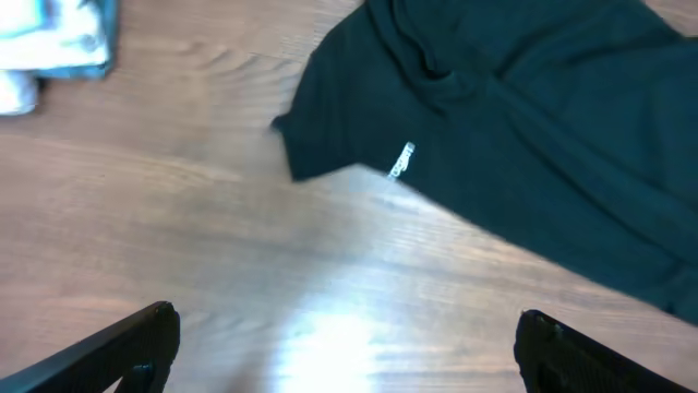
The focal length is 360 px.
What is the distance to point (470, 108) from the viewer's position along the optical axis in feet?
1.238

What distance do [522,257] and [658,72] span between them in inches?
9.59

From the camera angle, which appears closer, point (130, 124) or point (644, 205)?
point (130, 124)

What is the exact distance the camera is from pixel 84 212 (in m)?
0.376

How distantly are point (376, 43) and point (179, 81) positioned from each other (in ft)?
0.679

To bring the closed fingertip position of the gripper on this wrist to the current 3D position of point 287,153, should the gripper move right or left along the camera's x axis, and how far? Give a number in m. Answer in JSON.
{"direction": "left", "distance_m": 0.065}

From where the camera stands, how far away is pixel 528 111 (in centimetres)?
38.0

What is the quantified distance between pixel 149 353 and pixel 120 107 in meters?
0.365

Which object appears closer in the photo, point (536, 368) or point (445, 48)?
point (536, 368)

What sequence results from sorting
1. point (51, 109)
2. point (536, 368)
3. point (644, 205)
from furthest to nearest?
point (644, 205), point (51, 109), point (536, 368)

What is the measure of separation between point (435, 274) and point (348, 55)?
10.00 inches

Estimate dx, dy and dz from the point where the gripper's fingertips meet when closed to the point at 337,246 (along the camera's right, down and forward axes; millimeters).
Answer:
(-13, 20, 295)

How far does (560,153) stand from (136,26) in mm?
466

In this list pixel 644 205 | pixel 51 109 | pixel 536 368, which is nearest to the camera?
pixel 536 368

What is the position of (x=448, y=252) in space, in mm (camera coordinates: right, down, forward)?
(110, 62, 395)

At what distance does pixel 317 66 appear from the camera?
36.2 centimetres

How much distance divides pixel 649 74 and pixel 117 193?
585 millimetres

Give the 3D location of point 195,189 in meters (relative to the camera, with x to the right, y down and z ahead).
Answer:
(-0.165, -0.008, 0.377)

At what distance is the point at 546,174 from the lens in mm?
389

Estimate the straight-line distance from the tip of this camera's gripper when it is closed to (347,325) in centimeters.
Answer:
32.5

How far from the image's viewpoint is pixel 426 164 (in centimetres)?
38.3

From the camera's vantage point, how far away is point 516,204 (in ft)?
1.282

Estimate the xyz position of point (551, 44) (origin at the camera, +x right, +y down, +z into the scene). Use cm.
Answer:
(21.4, -16.3, 37.3)

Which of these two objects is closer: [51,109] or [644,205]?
[51,109]

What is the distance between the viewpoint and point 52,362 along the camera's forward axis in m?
0.061

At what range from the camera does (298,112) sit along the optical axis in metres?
0.360

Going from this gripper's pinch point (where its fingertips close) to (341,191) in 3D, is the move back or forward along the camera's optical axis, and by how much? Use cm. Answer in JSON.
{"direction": "forward", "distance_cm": 28.8}
